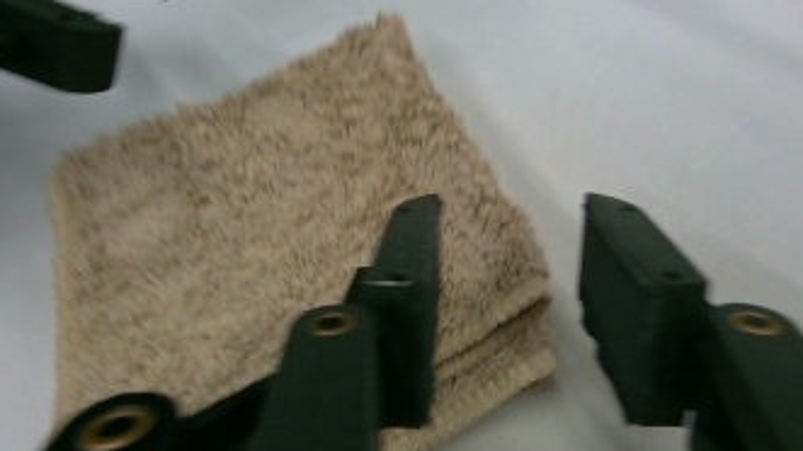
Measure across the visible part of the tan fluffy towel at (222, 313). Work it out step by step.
Actual size ≈ 12.0 cm
Opposite edges: (59, 384), (501, 192)
Size in the image = √((501 - 59)² + (384 - 192)²) = 482 px
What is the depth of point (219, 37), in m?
0.23
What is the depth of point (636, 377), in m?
0.07
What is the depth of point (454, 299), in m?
0.12
